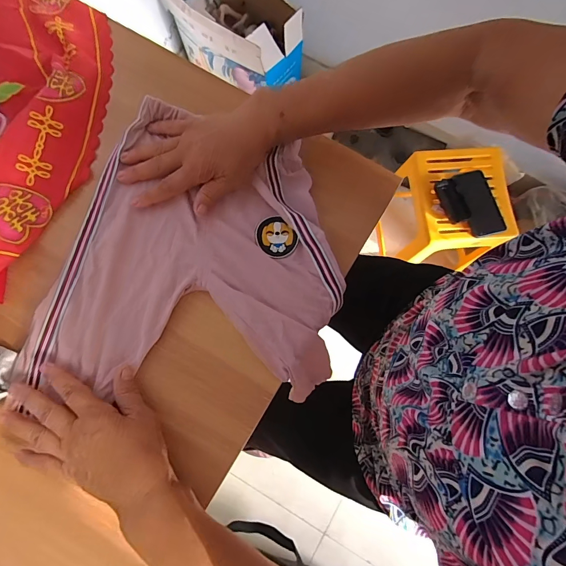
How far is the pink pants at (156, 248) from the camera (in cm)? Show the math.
Edges: (8, 373), (331, 371)
Physical span parallel to the image plane ≈ 35.1 cm
Span in the image = √((331 − 8)² + (373 − 371)²) = 323 px
Focal length ≈ 350 px
Distance from the camera = focal length × physical span ÷ span in the image = 350 × 35.1 ÷ 323 = 38.0 cm
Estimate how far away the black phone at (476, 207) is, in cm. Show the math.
Edges: (466, 172), (490, 235)
Physical span parallel to the image plane ≈ 15.8 cm
Span in the image = √((490 − 466)² + (235 − 172)²) = 67 px
Distance from the camera = focal length × physical span ÷ span in the image = 350 × 15.8 ÷ 67 = 82.5 cm
